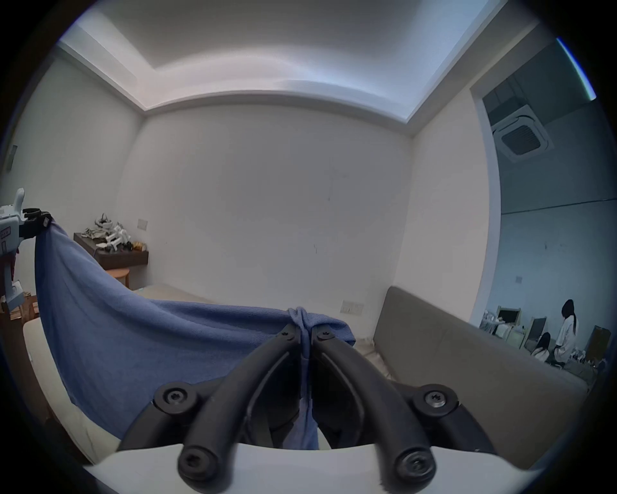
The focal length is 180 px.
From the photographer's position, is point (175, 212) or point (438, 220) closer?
point (438, 220)

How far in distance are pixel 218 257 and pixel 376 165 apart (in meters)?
1.517

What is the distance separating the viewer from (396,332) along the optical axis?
1.029 m

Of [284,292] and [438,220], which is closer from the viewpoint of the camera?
[438,220]

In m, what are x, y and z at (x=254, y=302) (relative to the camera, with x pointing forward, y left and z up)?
(1.390, 0.436, -0.449)

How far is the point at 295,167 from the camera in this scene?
1365mm

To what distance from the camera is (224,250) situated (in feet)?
4.542

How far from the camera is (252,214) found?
1377mm

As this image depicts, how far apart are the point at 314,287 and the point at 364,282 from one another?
405mm

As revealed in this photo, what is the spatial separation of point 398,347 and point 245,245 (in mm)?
1311

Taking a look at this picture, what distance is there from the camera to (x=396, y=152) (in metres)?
1.356

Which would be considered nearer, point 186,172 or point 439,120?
point 439,120

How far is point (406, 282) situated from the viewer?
46.44 inches

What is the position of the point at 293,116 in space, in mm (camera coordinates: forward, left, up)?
(1349, 134, 1165)

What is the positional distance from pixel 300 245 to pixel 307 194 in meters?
0.398

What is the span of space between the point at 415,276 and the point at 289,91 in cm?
178.1

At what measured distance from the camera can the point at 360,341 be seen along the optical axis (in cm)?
131.7

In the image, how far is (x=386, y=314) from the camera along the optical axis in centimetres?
125.6

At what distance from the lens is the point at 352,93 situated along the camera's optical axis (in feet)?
4.108

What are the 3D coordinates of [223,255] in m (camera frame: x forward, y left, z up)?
(1.385, 0.692, -0.064)

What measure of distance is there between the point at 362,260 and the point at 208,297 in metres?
1.336
